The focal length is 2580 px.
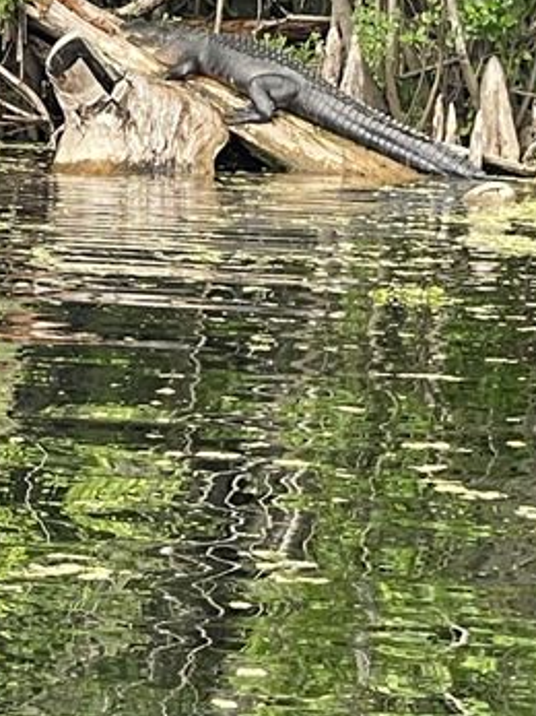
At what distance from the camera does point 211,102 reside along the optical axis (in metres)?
20.7

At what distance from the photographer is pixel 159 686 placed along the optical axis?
4.79m

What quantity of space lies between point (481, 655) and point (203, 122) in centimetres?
1500

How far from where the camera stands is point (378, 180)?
781 inches

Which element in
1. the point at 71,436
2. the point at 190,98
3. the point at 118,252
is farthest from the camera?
the point at 190,98

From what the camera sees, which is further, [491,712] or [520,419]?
[520,419]

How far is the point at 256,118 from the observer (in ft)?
66.9

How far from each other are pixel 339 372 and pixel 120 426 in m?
1.56

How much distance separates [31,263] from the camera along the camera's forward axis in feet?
40.0

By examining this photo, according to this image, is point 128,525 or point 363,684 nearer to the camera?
point 363,684

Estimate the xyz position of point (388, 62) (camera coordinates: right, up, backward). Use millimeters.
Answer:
(1012, 2474, -21632)

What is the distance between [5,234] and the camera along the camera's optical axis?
538 inches

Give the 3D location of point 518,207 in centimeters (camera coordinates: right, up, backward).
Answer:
(168, 101, -1734)

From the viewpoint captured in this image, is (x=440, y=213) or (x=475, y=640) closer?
(x=475, y=640)

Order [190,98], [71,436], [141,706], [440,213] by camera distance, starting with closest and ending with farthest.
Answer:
[141,706] < [71,436] < [440,213] < [190,98]

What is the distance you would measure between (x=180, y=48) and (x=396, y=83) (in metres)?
1.93

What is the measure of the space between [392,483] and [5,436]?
117cm

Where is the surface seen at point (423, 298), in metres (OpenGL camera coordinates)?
(0.69, 0.27, -11.52)

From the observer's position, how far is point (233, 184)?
61.9ft

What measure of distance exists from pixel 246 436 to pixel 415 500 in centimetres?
99

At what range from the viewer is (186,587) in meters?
5.61

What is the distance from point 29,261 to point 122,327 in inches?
94.6

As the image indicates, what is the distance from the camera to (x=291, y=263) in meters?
12.7
